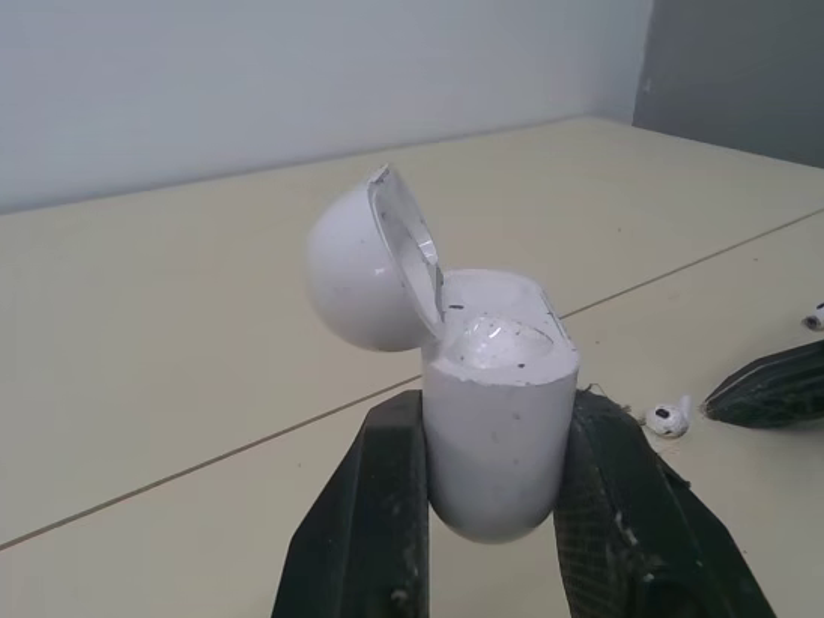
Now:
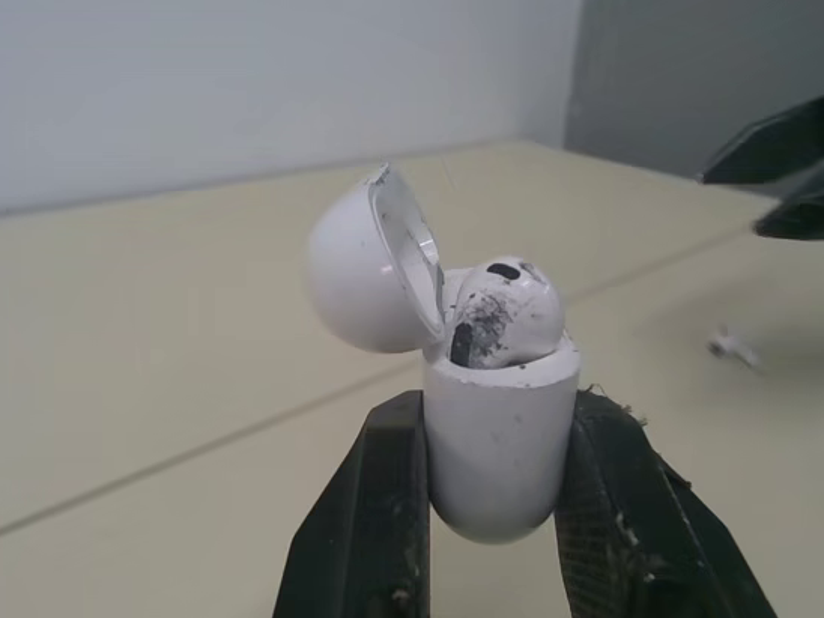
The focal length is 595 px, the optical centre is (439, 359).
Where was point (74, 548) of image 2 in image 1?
[271, 485]
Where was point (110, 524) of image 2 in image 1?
[297, 467]
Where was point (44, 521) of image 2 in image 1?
[241, 462]
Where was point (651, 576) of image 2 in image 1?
on the gripper
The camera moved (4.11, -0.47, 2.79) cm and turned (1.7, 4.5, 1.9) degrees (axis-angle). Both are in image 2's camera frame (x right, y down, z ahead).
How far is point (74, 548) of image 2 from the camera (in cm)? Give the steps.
In image 1: (271, 485)
Lens distortion: small
Corrected for the turn = (271, 485) rotated by (-1.7, -4.5, -1.9) degrees = (223, 514)
Disparity in x = 223 − 74 = 149 px
Pixels from centre = 223 − 439 = -216 px
Depth = (focal length × move right − pixels from centre × move ahead) / disparity = (595 × 4.11 − (-216) × 2.79) / 149 = (2445.45 − (-602.64)) / 149 = 3048.09 / 149 = 20.5 cm
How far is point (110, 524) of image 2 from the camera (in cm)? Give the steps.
In image 1: (297, 467)
Lens distortion: small
Corrected for the turn = (297, 467) rotated by (-1.7, -4.5, -1.9) degrees = (250, 494)
Disparity in x = 250 − 110 = 140 px
Pixels from centre = 250 − 439 = -189 px
Depth = (focal length × move right − pixels from centre × move ahead) / disparity = (595 × 4.11 − (-189) × 2.79) / 140 = (2445.45 − (-527.31)) / 140 = 2972.76 / 140 = 21.2 cm
